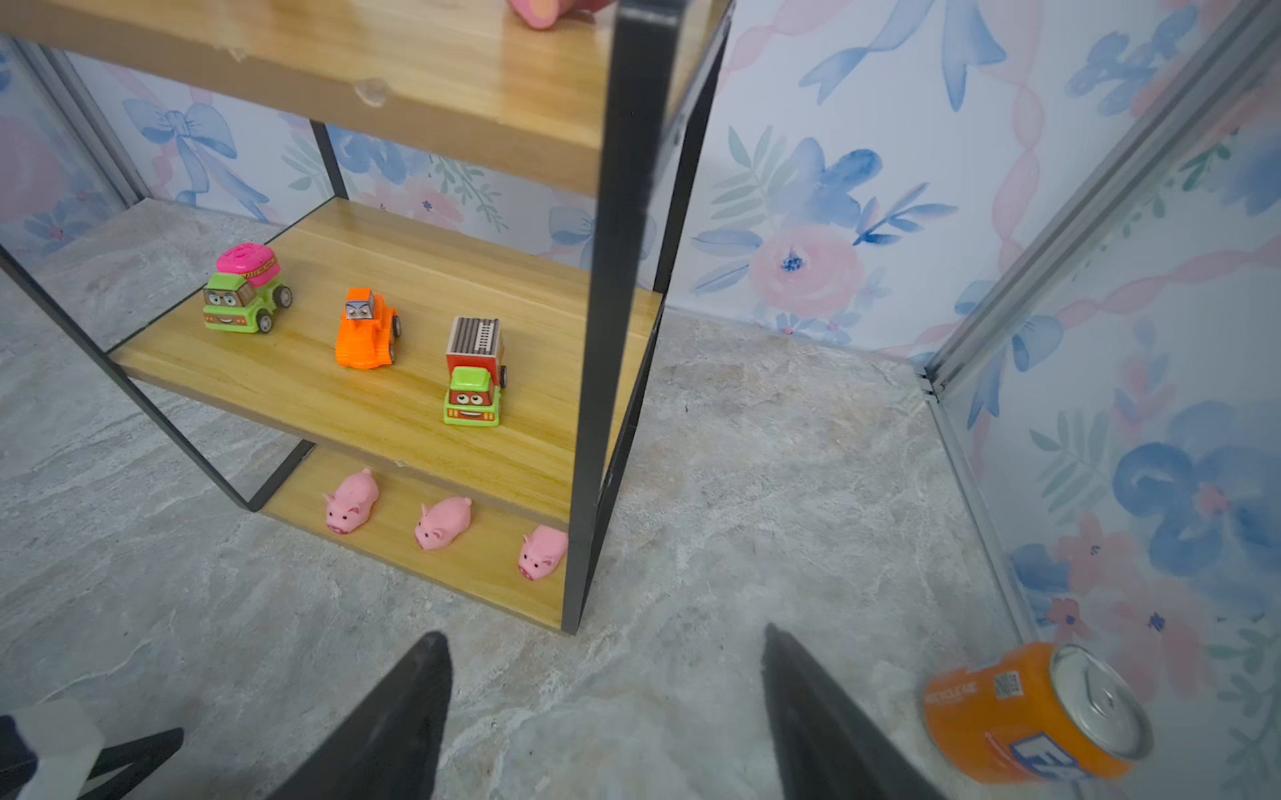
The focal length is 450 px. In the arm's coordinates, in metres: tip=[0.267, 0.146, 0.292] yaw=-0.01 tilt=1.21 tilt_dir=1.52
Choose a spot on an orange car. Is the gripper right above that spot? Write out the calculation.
Orange car: at (371, 323)
Where the gripper would land: (557, 779)
Gap right in the picture ≈ -0.128 m
Gap up in the picture ≈ 0.183 m
Picture right, in the arm's axes = (cos(yaw), sin(yaw)) = (cos(-0.01), sin(-0.01)) = (1.000, -0.010)
Picture up, in the arm's axes = (-sin(yaw), cos(yaw)) = (0.010, 1.000)
Move = gap right * picture right + gap up * picture up = -0.128 * (1.000, -0.010) + 0.183 * (0.010, 1.000) = (-0.126, 0.184) m
Target = tip + move = (0.267, 0.146) + (-0.126, 0.184) = (0.141, 0.330) m
Length of the move = sqrt((-0.126)^2 + 0.184^2) = 0.223 m
Lined up (within 0.02 m)? 0.223 >= 0.02, so no
